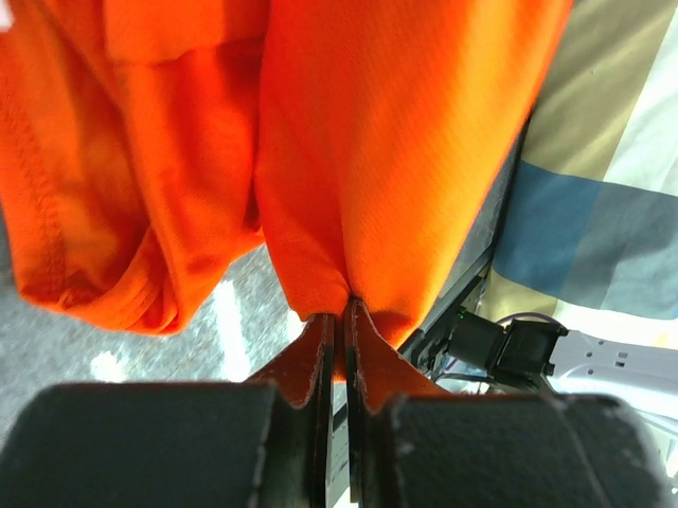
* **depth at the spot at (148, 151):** 13.3 centimetres
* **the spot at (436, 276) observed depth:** 14.6 centimetres
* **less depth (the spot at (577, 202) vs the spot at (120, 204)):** The spot at (120, 204)
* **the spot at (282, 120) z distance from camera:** 14.5 centimetres
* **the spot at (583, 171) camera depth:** 49.0 centimetres
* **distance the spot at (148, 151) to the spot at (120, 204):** 2.1 centimetres
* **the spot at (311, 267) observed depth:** 14.0 centimetres
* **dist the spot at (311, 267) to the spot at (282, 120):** 5.3 centimetres
